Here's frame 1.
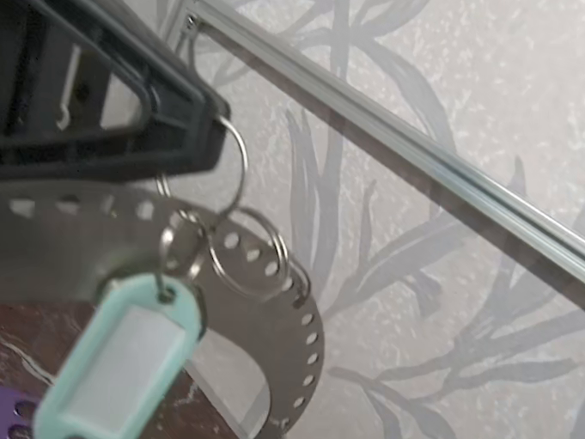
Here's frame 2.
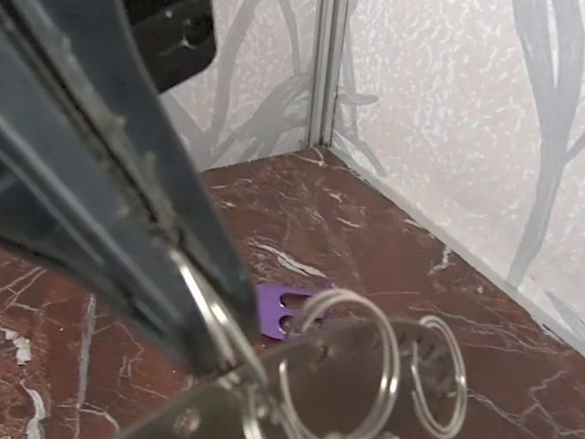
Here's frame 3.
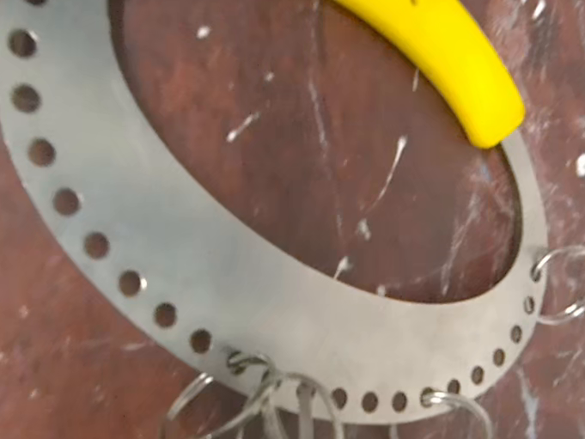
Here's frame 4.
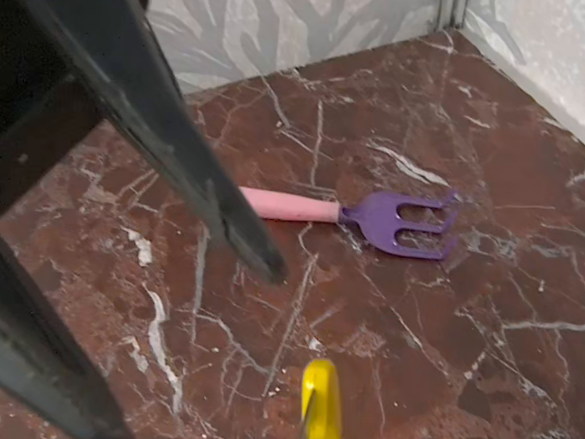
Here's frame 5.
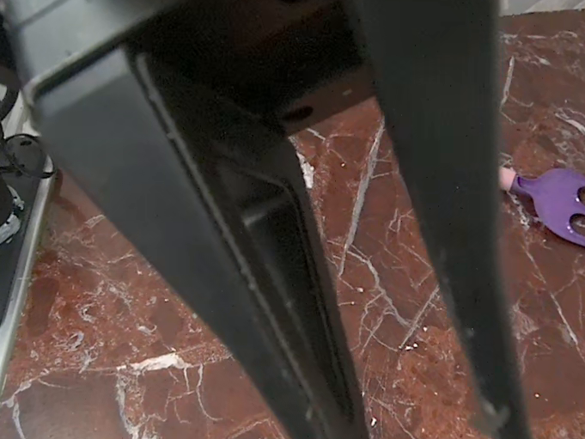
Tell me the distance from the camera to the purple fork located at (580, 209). 49.0 centimeters
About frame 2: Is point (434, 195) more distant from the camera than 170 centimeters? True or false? False
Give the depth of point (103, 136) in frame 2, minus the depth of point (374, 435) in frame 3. -6.5 centimeters
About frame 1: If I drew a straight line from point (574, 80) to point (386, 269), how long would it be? 25.8 centimeters
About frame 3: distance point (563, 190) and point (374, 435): 8.3 centimeters
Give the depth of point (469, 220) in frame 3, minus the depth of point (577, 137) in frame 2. -42.8 centimeters
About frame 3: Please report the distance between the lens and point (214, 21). 11.6 centimeters
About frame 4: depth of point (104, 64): 10.0 centimeters
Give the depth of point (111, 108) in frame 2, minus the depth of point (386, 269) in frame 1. -57.1 centimeters
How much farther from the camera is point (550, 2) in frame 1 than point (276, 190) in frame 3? 43.9 centimeters
